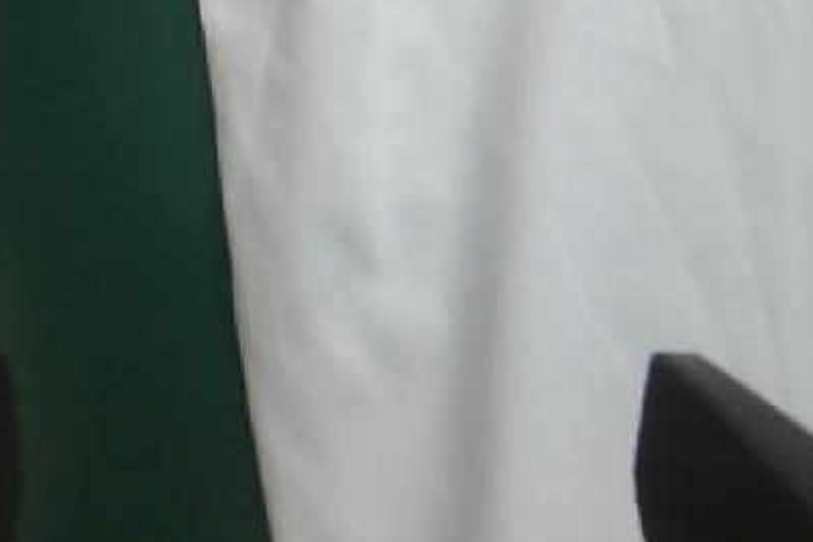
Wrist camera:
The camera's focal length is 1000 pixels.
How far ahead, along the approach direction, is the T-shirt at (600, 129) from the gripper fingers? Approximately 12.6 cm.
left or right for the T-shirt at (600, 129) Should be right.
